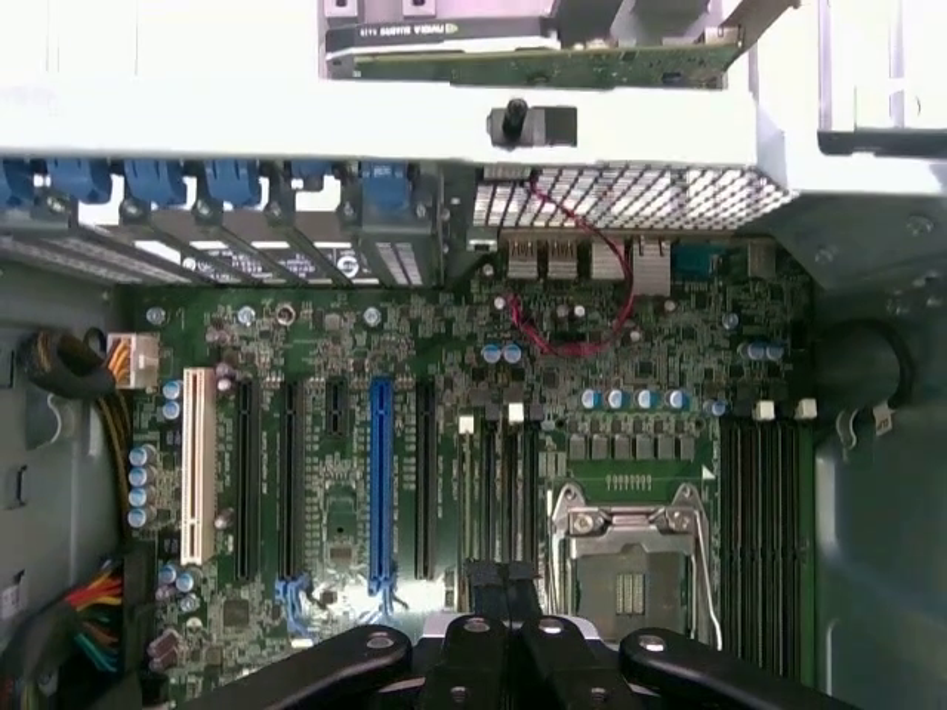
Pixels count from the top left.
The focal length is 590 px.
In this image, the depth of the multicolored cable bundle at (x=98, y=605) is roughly 236 mm.
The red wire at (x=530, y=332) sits 275 mm from the camera.
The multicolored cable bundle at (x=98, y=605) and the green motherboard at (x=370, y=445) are 127 mm apart.
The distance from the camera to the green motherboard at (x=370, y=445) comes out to 267 mm.
